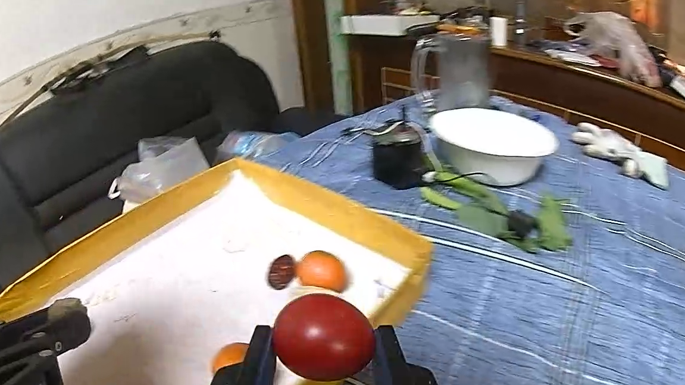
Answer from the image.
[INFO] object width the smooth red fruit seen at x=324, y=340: 2.9 cm
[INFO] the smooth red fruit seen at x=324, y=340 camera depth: 10.1 cm
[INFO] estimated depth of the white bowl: 40.1 cm
